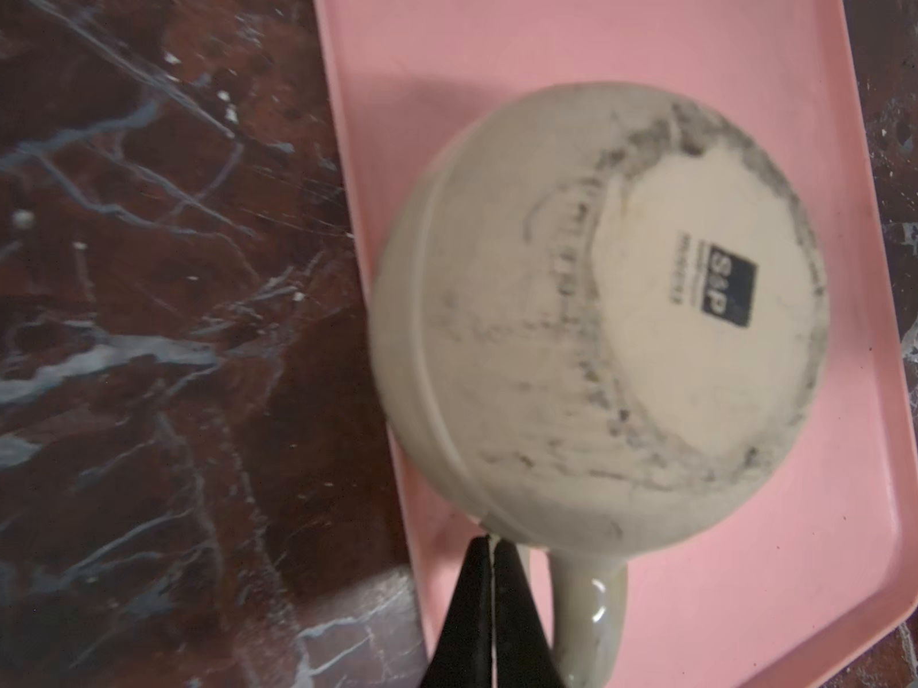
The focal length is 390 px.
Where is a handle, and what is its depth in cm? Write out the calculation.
Position in the image: (590, 581)
Opposite edges: (553, 620), (623, 620)
Apparent size = 623 - 553 = 70 px
True size ≈ 1.5 cm
Depth = focal length * true size / apparent size = 390 * 1.5 / 70 = 8.4 cm
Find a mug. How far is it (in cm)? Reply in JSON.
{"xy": [601, 302], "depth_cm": 5.5}
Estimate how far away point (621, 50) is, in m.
0.17
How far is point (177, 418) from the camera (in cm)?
11.2
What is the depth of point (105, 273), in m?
0.11
